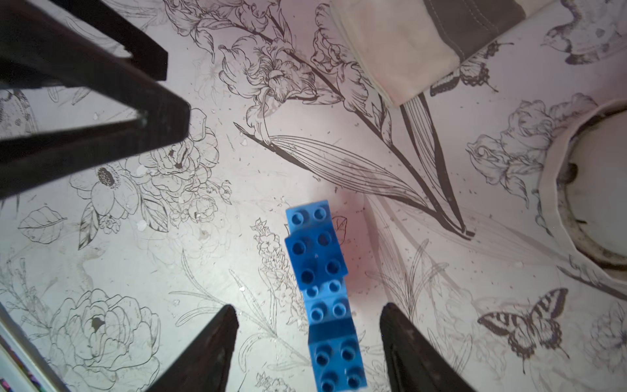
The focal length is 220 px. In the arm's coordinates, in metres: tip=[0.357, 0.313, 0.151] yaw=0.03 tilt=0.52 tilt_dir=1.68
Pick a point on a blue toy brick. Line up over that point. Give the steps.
Blue toy brick: at (334, 351)
Going straight down, the gripper lands at: (312, 287)
Error right in the picture ≈ 0.013 m
Error up in the picture ≈ -0.039 m
Picture right, in the arm's axes = (cos(yaw), sin(yaw)) = (cos(0.03), sin(0.03)) = (1.000, 0.030)
Picture up, in the arm's axes = (-sin(yaw), cos(yaw)) = (-0.030, 1.000)
Move = error right · picture right + error up · picture up = 0.013 · (1.000, 0.030) + (-0.039) · (-0.030, 1.000) = (0.014, -0.039) m
Target = tip + move = (0.357, 0.313) + (0.014, -0.039) = (0.371, 0.274) m
Length of the move = √(0.014² + (-0.039)²) = 0.041 m
Lined up already (within 0.02 m)? 0.041 ≥ 0.02, so no
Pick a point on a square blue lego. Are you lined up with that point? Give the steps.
Square blue lego: at (312, 244)
Going straight down, the gripper lands at: (312, 287)
Error right in the picture ≈ 0.000 m
Error up in the picture ≈ 0.023 m
Picture right, in the arm's axes = (cos(yaw), sin(yaw)) = (cos(0.03), sin(0.03)) = (1.000, 0.030)
Picture up, in the arm's axes = (-sin(yaw), cos(yaw)) = (-0.030, 1.000)
Move = error right · picture right + error up · picture up = 0.000 · (1.000, 0.030) + 0.023 · (-0.030, 1.000) = (-0.001, 0.023) m
Target = tip + move = (0.357, 0.313) + (-0.001, 0.023) = (0.356, 0.336) m
Length of the move = √((-0.001)² + 0.023²) = 0.023 m
Lined up (within 0.02 m)? 0.023 ≥ 0.02, so no
